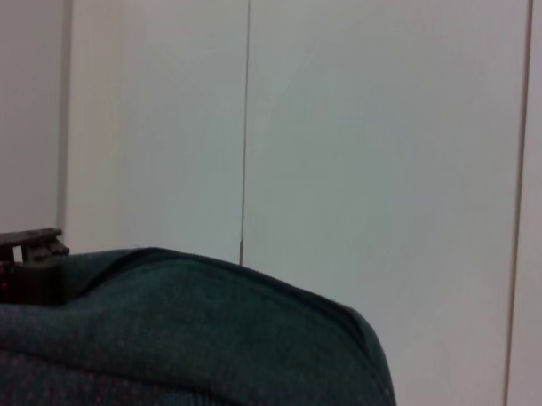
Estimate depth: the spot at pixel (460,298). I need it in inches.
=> The depth of the spot at pixel (460,298) is 17.1in.
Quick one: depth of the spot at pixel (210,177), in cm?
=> Relative to the camera, the spot at pixel (210,177) sits at a depth of 71.9cm.
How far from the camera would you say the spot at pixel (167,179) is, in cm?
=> In camera coordinates, the spot at pixel (167,179) has a depth of 81.2cm.
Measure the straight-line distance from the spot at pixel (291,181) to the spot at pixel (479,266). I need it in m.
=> The Euclidean distance from the spot at pixel (291,181) to the spot at pixel (479,266) measures 0.232m.
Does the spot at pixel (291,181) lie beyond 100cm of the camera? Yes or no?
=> No
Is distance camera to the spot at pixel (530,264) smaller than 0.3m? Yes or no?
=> No
